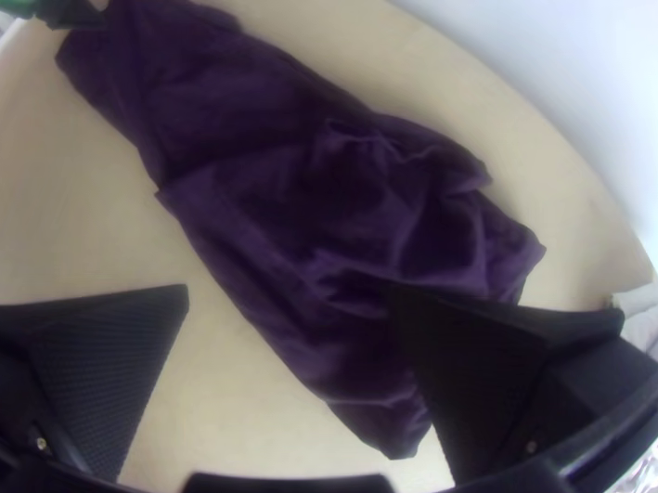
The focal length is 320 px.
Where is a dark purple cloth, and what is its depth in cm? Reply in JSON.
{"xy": [325, 201], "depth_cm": 21.1}
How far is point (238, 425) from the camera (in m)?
0.22
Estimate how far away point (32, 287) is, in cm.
25.9
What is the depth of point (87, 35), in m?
0.29
